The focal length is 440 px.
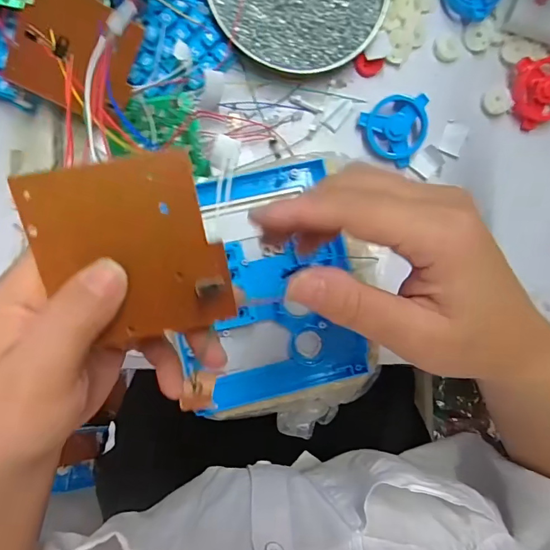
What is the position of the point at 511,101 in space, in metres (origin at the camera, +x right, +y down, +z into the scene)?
(0.197, -0.144, 0.365)

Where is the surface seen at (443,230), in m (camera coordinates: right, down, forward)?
(0.064, -0.017, 0.166)

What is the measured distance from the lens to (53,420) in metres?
0.18

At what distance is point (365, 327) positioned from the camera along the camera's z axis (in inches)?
6.88

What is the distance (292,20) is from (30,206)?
0.27 meters

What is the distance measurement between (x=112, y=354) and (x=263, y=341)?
123 mm

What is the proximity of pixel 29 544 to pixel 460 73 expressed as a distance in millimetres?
462

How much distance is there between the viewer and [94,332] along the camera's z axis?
0.18 m

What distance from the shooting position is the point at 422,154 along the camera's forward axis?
37.0 centimetres

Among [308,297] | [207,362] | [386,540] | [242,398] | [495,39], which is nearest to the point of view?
[308,297]

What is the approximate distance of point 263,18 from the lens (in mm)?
351

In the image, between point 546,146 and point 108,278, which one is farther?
point 546,146

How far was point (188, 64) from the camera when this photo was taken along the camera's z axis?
0.33 m

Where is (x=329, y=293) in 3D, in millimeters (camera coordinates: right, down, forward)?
(22, 8, 173)

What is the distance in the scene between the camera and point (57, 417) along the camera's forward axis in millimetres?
183

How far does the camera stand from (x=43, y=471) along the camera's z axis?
243mm

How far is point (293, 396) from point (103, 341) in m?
0.18

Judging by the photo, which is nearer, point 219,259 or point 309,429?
point 219,259

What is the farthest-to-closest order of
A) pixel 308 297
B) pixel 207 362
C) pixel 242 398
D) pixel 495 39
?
pixel 495 39, pixel 242 398, pixel 207 362, pixel 308 297

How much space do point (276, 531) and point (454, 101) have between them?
355 millimetres

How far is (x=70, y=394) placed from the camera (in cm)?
18.3

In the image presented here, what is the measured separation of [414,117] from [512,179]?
0.11 meters

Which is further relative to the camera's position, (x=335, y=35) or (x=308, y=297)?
(x=335, y=35)
